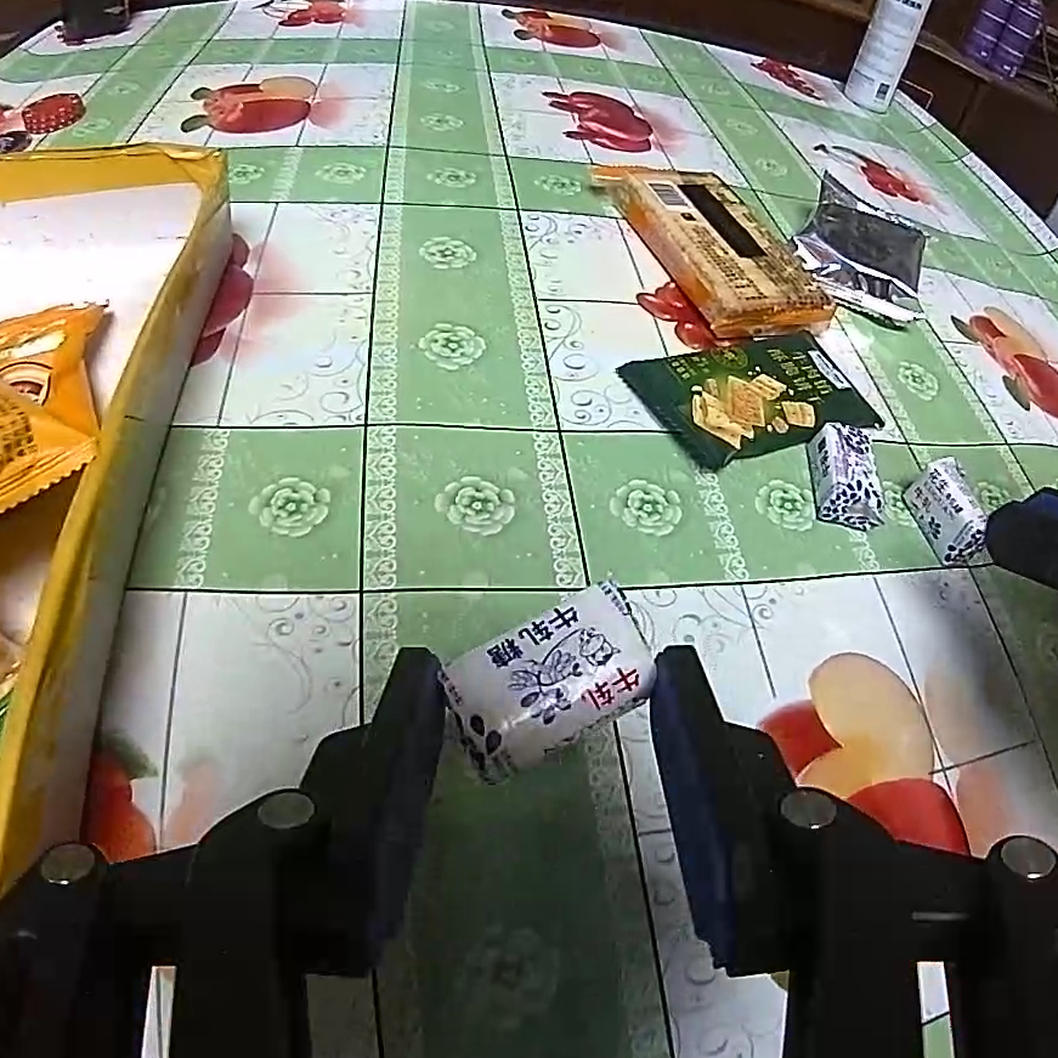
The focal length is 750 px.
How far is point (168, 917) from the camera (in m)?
0.064
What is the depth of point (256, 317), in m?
0.249
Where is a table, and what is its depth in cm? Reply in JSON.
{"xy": [460, 356], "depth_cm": 25.2}
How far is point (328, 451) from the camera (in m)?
0.215
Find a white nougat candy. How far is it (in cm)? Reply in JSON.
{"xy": [552, 692], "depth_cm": 11.3}
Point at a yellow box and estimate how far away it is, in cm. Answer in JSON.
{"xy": [120, 453], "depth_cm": 15.1}
